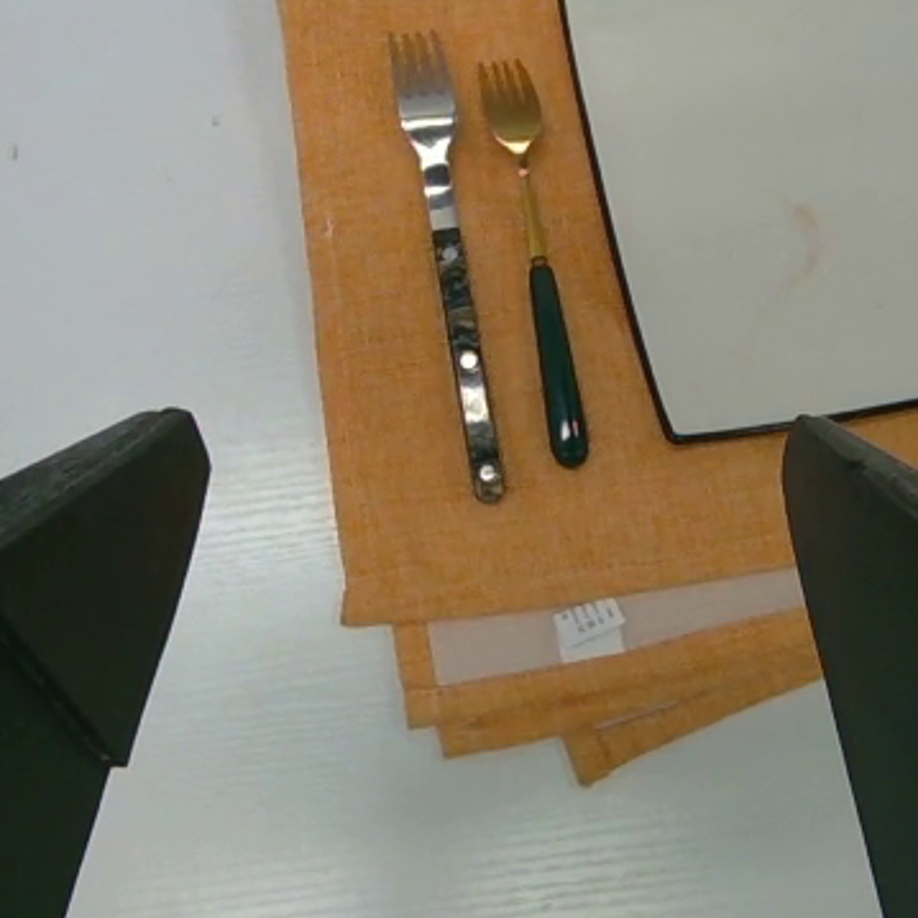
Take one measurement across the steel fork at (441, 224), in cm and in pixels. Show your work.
Physical span ≈ 20.6 cm
Endpoints: (416, 35), (477, 497)
Span in the image = √((477 − 416)² + (497 − 35)²) = 466 px
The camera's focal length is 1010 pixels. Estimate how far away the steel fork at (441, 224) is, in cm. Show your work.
Depth = focal length × physical span ÷ span in the image = 1010 × 20.6 ÷ 466 = 44.6 cm
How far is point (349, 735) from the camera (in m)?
0.389
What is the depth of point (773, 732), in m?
0.394
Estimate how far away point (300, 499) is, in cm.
41.2
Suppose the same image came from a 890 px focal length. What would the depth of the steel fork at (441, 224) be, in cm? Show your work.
Depth = focal length × physical span ÷ span in the image = 890 × 20.6 ÷ 466 = 39.3 cm
